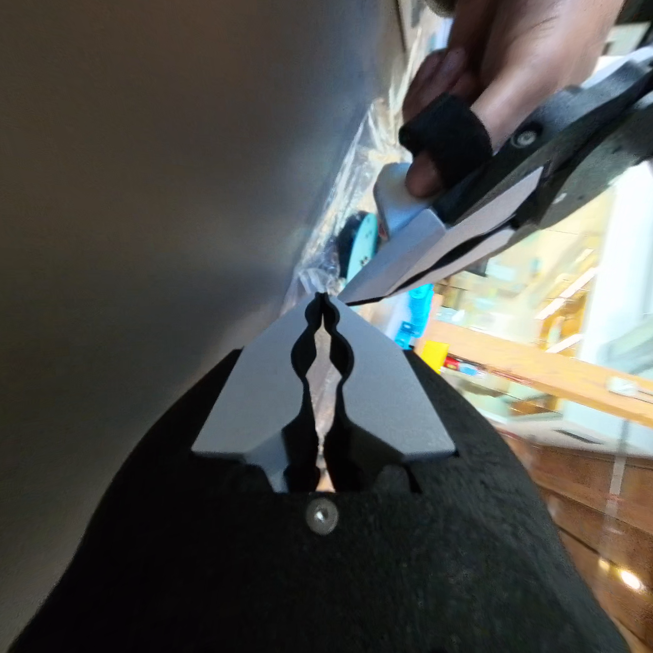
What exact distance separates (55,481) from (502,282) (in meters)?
5.005

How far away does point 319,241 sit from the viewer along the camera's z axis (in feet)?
0.513

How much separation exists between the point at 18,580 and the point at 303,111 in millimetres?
175

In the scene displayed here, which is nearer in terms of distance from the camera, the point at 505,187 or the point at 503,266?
the point at 505,187

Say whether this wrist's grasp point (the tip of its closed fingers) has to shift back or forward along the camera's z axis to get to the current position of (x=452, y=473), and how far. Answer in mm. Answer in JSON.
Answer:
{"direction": "back", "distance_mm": 93}

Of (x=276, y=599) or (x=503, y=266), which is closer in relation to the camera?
(x=276, y=599)

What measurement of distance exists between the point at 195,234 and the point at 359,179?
128 mm

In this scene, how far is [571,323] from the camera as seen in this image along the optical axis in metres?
3.895

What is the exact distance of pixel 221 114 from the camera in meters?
0.082

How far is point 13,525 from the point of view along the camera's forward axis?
6.7 cm

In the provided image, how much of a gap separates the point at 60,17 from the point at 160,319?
0.211 ft

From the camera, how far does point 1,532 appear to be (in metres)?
0.065

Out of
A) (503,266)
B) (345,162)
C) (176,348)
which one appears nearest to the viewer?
(176,348)

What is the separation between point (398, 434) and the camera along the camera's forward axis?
6.8cm

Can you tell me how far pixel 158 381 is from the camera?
0.091 m

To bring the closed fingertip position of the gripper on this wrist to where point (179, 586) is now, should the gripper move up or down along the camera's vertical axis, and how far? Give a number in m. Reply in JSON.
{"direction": "down", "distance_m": 0.055}

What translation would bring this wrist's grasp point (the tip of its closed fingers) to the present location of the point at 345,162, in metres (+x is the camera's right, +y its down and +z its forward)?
(0.011, -0.077, 0.002)

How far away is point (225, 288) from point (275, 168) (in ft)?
0.169

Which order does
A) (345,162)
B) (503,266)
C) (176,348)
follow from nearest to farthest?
1. (176,348)
2. (345,162)
3. (503,266)

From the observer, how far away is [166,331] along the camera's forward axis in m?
0.088

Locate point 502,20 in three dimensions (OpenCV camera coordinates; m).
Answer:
(0.075, -0.131, 0.117)

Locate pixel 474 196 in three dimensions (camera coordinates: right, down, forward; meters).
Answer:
(0.058, -0.051, 0.108)

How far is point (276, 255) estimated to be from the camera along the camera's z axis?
0.411ft

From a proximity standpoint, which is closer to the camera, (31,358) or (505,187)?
(31,358)

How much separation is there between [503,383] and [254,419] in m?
4.501

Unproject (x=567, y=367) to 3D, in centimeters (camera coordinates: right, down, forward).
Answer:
(197.4, 33.3, 224.4)

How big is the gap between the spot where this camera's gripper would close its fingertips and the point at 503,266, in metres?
5.012
